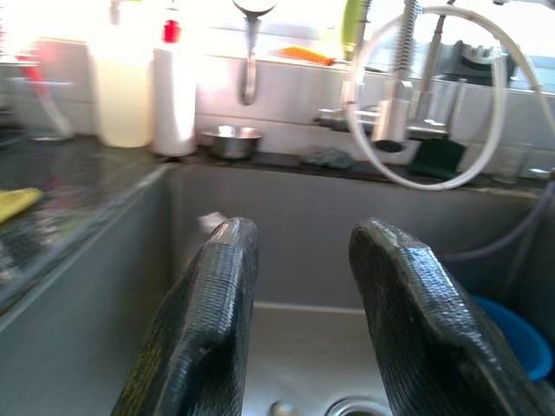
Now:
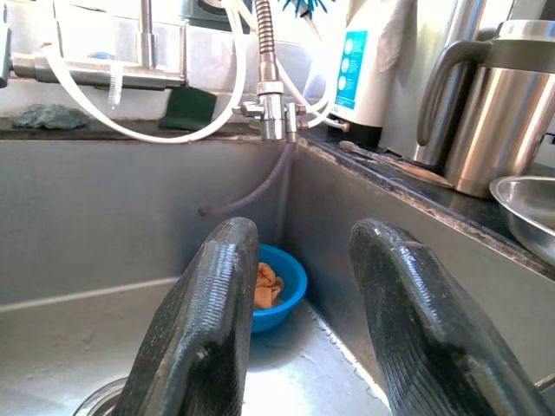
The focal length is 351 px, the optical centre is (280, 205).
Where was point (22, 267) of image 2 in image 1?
[281, 275]
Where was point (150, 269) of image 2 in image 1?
hidden
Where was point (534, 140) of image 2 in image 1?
out of view
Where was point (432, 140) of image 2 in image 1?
out of view
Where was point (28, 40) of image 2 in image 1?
[325, 96]
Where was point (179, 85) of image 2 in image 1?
[442, 137]
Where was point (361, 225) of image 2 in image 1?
on the gripper
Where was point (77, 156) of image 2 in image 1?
[346, 192]
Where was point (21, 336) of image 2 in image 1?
[273, 332]
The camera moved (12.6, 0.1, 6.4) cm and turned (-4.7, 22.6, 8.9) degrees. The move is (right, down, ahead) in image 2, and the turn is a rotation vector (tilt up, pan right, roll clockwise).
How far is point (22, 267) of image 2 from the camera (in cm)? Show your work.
In image 1: (281, 275)
Lens distortion: small
Corrected for the turn = (281, 275) rotated by (4.7, -22.6, -8.9) degrees = (146, 260)
Parallax in x = 146 - 22 = 124 px
Pixels from centre = 146 - 280 = -134 px
Depth = (focal length × move right - pixels from centre × move ahead) / parallax = (351 × 12.6 - (-134) × 6.4) / 124 = (4422.6 - (-857.6)) / 124 = 5280.2 / 124 = 42.6 cm
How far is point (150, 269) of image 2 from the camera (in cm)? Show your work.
In image 1: hidden, so can't triangulate
Depth ≈ 49.7 cm
